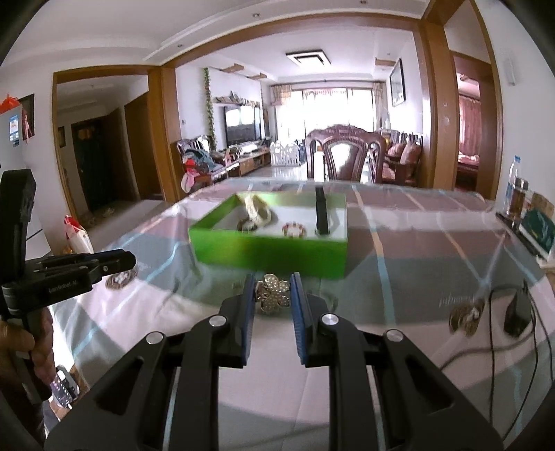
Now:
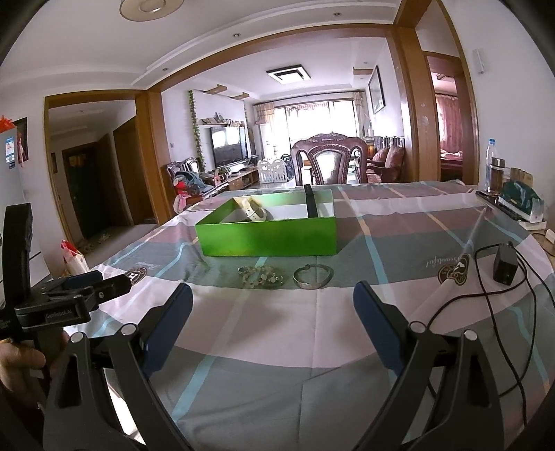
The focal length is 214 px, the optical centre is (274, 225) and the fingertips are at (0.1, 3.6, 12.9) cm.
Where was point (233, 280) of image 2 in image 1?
[225, 298]
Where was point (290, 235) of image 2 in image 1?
[293, 254]
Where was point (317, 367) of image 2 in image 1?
[302, 421]
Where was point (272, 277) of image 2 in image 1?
[268, 302]
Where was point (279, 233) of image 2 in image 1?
[281, 251]
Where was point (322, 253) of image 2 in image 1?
[328, 275]
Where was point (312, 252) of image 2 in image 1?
[316, 273]
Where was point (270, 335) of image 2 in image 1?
[257, 376]
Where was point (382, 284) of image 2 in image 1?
[388, 325]
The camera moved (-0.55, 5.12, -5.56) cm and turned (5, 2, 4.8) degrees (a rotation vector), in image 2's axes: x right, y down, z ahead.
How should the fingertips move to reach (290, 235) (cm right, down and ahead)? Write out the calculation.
In image 1: (293, 254)
Lens distortion: small
Corrected for the turn = (293, 254) rotated by (-5, -2, -4.8) degrees = (289, 272)
Shift in y = 272 - 235 = 37 px
Pixels from centre = 272 - 225 = 47 px
Depth = (focal length · move down - pixels from centre · move ahead) / shift = (214 · 5.12 - 47 · (-5.56)) / 37 = (1095.68 - (-261.32)) / 37 = 1357 / 37 = 36.7 cm
Right of the camera = (x - centre x) · depth / focal length = (290 - 274) · 36.7 / 214 = 2.7 cm
Down from the camera = (y - centre y) · depth / focal length = (235 - 225) · 36.7 / 214 = 1.7 cm
From the fingertips = (right, down, depth) - fingertips = (2.7, 1.7, 36.7) - (0.1, 3.6, 12.9) = (2.6, -1.9, 23.8) cm
Would closing now pinch that exact spot? no
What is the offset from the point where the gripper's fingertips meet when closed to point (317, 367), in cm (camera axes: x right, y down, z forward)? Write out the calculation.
In image 1: (302, 421)
Lens distortion: too large to triangulate
Estimated depth ≈ 17.7 cm
Right of the camera ≈ 4.3 cm
Down from the camera ≈ 14.3 cm
From the fingertips = (right, down, depth) - fingertips = (4.3, 14.3, 17.7) - (0.1, 3.6, 12.9) = (4.2, 10.7, 4.8) cm
Would closing now pinch that exact spot? no
